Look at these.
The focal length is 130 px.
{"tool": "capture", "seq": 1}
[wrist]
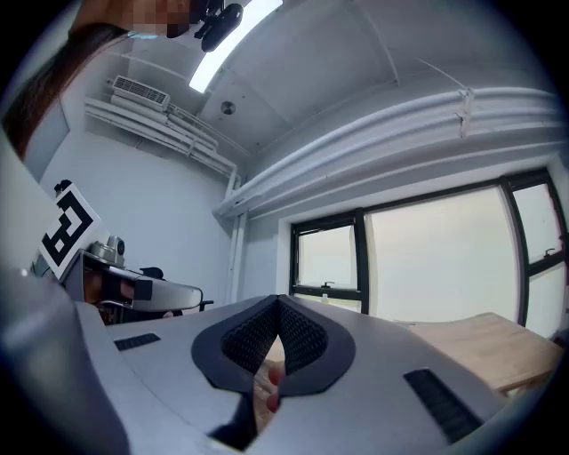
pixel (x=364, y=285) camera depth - 1.1 m
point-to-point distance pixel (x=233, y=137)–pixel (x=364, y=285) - 2.8 m
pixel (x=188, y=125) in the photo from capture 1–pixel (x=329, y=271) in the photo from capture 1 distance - 2.7 m
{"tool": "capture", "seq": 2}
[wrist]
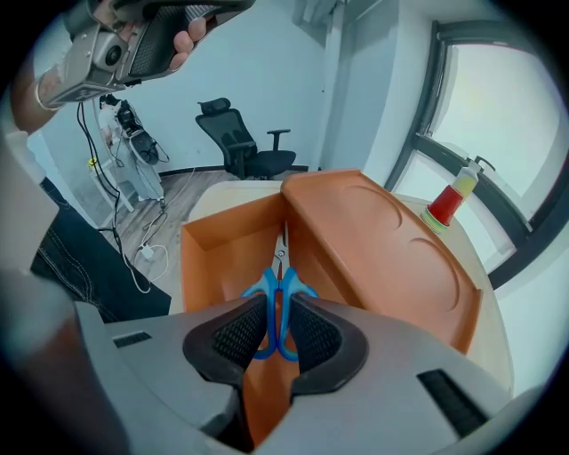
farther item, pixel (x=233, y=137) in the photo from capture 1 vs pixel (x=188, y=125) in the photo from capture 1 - Pixel (x=233, y=137) in the photo from capture 1
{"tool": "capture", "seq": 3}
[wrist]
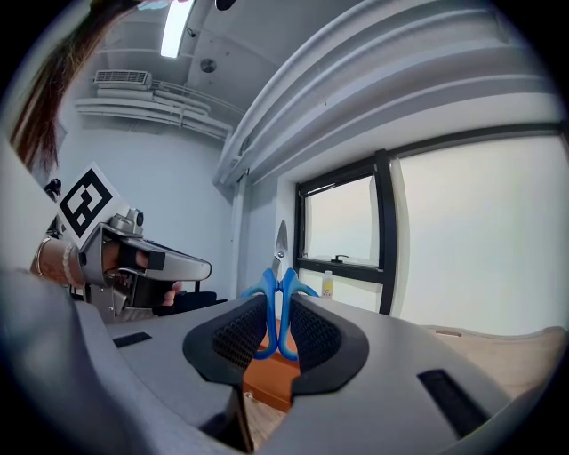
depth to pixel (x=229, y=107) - 1.5 m
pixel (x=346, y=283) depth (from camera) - 1.0 m
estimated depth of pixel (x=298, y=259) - 1.4 m
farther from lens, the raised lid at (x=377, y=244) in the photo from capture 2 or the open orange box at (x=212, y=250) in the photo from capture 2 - The open orange box
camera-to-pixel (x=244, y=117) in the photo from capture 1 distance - 1.6 m
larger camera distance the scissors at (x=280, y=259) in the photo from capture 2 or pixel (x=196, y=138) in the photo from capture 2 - Pixel (x=196, y=138) in the photo from capture 2
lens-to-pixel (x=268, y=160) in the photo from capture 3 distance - 1.4 m
